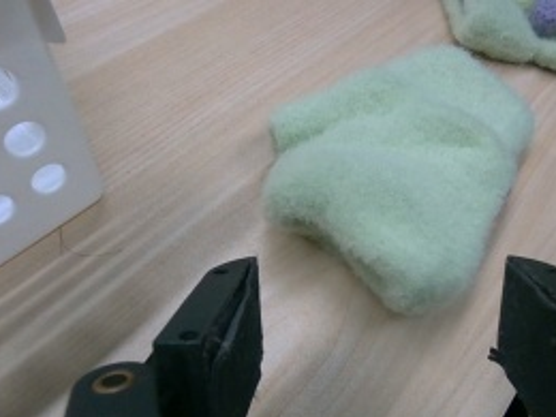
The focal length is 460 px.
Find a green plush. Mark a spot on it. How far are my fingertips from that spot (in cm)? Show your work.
Where the fingertips would meet: at (388, 283), depth ~ 11.2 cm
Green plush: at (400, 144), depth ~ 15.2 cm
Forward = object depth - fingertip depth = 15.2 - 11.2 = 4.0 cm
Right of the fingertips ~ 0.8 cm
Down from the fingertips ~ -4.3 cm
Distance = sqrt(forward**2 + right**2 + down**2) = sqrt(4.0**2 + 0.8**2 + (-4.3)**2) = 5.9 cm
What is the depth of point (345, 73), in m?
0.196
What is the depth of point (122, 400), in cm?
5.9
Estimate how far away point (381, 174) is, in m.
0.136
